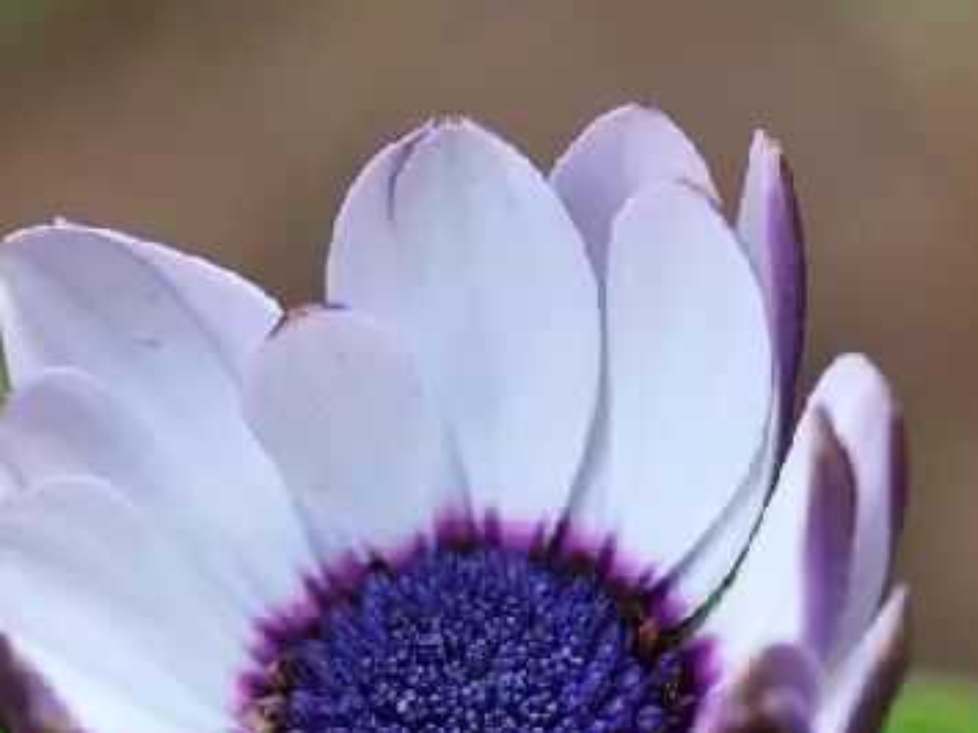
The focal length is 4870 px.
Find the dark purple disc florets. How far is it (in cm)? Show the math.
Location: (472, 701)
Edges: (252, 728), (692, 668)
Apparent size = √((692 − 252)² + (728 − 668)²) = 444 px
Actual size ≈ 1.8 cm
Depth = focal length × actual size / apparent size = 4870 × 1.8 / 444 = 19.7 cm
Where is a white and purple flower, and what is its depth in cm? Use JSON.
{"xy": [447, 555], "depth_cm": 20.8}
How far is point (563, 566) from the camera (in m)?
0.20
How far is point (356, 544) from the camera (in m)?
0.21
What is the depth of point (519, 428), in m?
0.20
